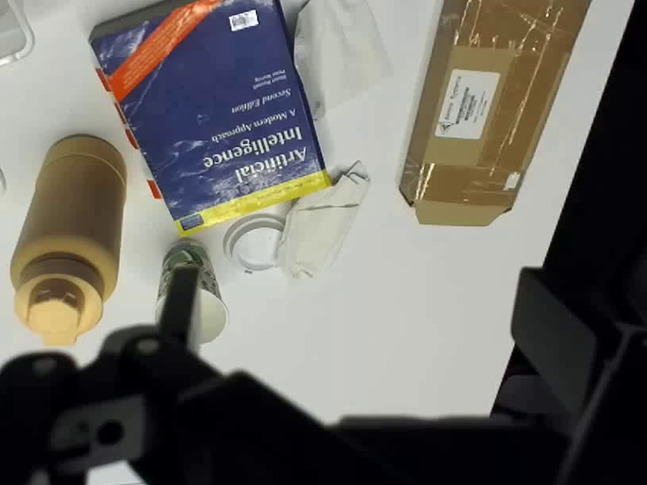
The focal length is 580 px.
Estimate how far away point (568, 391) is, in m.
0.133
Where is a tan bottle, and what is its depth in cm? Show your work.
Position in the image: (67, 252)
Edge pixels: (24, 225), (118, 256)
Size in pixels = √((118 - 24)² + (256 - 225)²) = 99 px
Actual size ≈ 8.8 cm
Distance = focal length · actual size / size in pixels = 580 · 8.8 / 99 = 51.6 cm
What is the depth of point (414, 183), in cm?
69.1
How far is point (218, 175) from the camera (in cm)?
64.6
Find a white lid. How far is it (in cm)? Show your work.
Position in the image: (253, 236)
Edge pixels: (224, 238), (278, 247)
Size in pixels = √((278 - 224)² + (247 - 238)²) = 55 px
Actual size ≈ 7.0 cm
Distance = focal length · actual size / size in pixels = 580 · 7.0 / 55 = 73.8 cm
